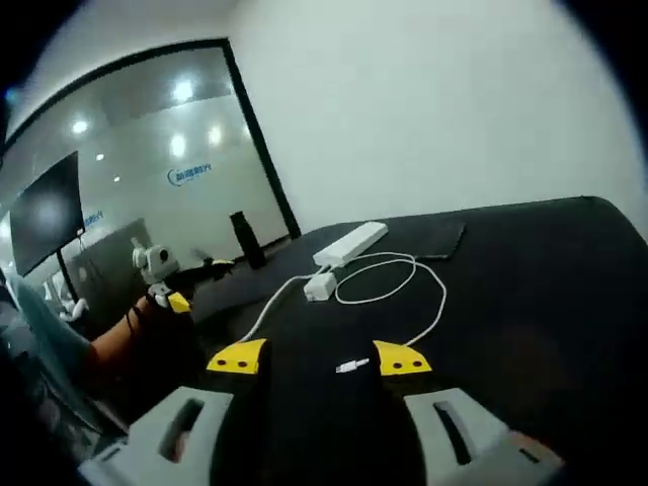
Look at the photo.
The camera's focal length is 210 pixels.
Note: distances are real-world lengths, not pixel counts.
Give an estimate of the distance between the spot at pixel 296,247 and the spot at pixel 399,136.
=> 558 mm
Which is closest to the camera between the spot at pixel 426,138 and the spot at pixel 208,146?
=> the spot at pixel 426,138
Does the spot at pixel 285,147 sit beyond the 2100 mm mark from the camera?
=> no
From the spot at pixel 426,138, how far is the spot at pixel 350,227?
=> 448 mm
